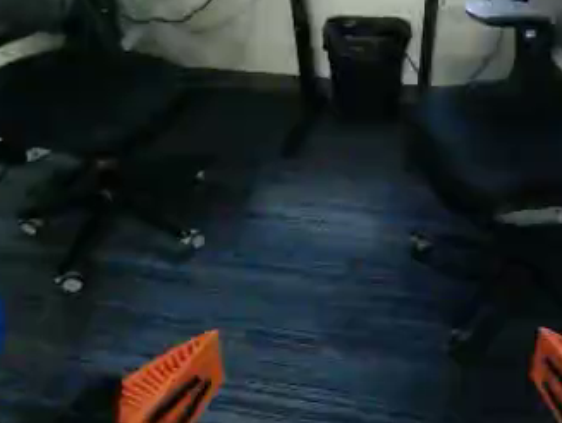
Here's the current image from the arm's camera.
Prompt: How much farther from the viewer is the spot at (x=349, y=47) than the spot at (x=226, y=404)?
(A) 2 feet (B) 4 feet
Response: (A) 2 feet

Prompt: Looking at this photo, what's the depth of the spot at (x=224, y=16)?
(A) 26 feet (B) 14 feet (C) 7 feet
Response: (C) 7 feet

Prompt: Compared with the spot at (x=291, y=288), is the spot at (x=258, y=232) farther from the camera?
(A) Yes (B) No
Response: (A) Yes

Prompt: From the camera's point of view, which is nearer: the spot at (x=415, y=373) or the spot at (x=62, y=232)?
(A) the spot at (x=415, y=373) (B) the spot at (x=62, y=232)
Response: (A) the spot at (x=415, y=373)

